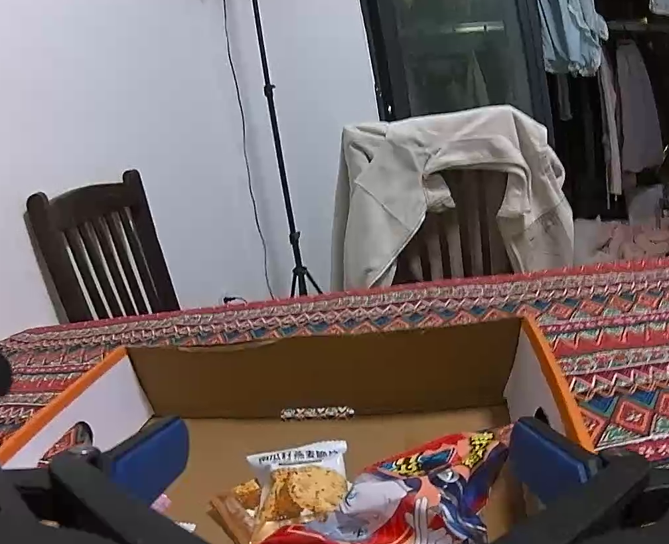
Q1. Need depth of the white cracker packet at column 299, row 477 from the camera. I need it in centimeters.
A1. 25.5 centimeters

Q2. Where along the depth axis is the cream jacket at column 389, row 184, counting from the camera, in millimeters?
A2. 1119 millimeters

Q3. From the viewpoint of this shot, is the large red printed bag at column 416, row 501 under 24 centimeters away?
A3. yes

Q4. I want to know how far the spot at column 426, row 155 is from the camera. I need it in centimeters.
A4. 109.7 centimeters

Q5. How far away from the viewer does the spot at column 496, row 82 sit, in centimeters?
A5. 183.8 centimeters

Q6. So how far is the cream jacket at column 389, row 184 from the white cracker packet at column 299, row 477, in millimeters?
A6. 931 millimeters

